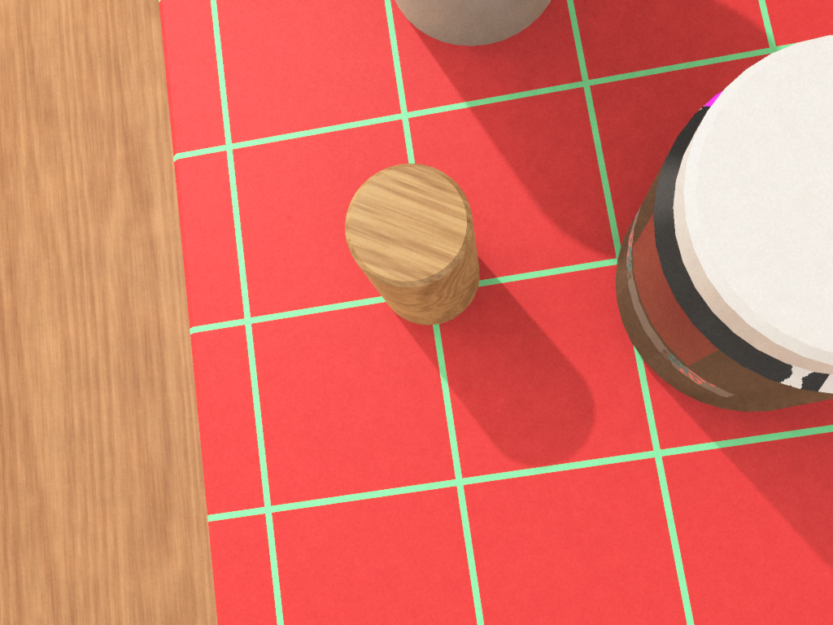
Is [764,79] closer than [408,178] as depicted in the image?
Yes

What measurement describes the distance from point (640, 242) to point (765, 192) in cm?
4.3

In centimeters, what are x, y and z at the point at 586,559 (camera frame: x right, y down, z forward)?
(5.0, 7.3, 25.1)

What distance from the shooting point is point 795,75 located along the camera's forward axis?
17.3 cm

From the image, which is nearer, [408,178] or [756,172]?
[756,172]

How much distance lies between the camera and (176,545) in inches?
41.41

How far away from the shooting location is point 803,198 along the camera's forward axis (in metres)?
0.169

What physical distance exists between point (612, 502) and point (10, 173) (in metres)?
1.124

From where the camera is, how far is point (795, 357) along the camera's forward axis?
6.65 inches

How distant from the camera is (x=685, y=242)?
0.177 m

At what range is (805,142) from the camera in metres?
0.170

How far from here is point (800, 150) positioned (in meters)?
0.170

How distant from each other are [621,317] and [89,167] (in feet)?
3.435

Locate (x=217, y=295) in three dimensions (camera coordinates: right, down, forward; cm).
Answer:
(-6.5, -0.5, 27.7)

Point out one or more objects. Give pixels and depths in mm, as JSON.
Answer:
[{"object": "cylinder", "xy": [416, 242], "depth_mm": 209}]

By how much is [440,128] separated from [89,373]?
94.0 cm

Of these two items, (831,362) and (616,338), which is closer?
(831,362)

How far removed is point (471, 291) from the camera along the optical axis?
254 mm
